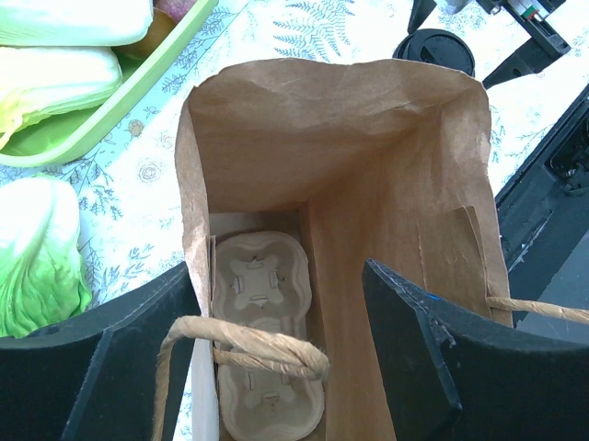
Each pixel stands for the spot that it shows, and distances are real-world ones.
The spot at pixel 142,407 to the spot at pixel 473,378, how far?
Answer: ~7.4 centimeters
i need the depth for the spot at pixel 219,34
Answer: ~45.4 centimeters
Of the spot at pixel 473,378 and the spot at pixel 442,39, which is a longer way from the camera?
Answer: The spot at pixel 442,39
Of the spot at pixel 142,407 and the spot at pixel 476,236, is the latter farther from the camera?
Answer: Yep
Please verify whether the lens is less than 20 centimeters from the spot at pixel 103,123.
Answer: Nope
